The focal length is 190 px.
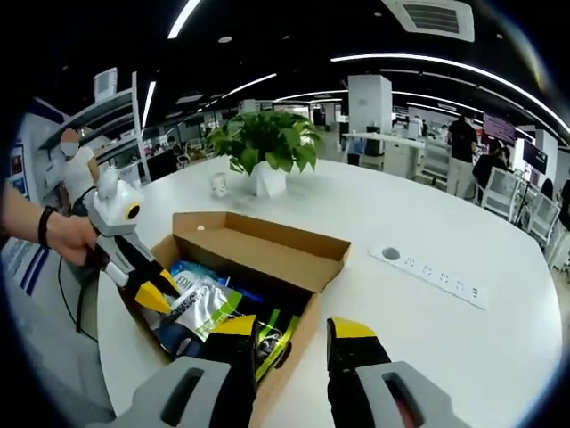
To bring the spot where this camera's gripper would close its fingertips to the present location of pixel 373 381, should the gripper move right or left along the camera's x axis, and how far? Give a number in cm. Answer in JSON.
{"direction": "right", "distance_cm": 1.6}

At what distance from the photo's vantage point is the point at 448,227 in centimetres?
41.4

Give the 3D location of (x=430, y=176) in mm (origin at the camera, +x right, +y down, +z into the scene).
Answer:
(2041, -796, 2166)

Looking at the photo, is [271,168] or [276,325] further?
[271,168]

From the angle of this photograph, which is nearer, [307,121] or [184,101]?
[307,121]

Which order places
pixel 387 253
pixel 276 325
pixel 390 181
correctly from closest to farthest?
pixel 276 325 → pixel 387 253 → pixel 390 181

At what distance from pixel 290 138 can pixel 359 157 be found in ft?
12.066

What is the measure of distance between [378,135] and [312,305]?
3.942 m

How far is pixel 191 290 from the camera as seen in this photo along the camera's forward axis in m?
0.225

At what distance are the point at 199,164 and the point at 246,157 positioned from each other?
3.947ft

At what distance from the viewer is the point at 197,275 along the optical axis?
0.928 ft

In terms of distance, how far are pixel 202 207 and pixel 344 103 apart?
6050 millimetres

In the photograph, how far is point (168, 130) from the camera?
4557 millimetres

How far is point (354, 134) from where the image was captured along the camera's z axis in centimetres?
313.0

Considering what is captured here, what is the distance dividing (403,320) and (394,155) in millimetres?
3000

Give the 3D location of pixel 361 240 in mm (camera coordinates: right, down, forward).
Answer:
(153, 23, 403)

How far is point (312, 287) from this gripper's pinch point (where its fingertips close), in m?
0.076

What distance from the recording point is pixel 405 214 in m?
0.490

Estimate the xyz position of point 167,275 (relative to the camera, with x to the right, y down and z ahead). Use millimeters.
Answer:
(-180, 67, 224)

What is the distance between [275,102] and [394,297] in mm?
7133

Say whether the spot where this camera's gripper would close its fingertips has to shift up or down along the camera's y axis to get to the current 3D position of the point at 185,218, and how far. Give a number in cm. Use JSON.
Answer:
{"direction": "up", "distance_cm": 7.7}

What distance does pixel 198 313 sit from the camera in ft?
0.630

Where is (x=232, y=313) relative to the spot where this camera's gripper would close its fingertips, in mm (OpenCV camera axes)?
(-80, 41, 69)

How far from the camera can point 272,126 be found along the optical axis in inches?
19.16

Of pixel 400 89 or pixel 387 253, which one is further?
pixel 400 89

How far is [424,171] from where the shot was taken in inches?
88.29

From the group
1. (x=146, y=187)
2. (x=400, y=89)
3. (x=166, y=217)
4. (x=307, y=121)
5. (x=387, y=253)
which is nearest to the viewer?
(x=387, y=253)
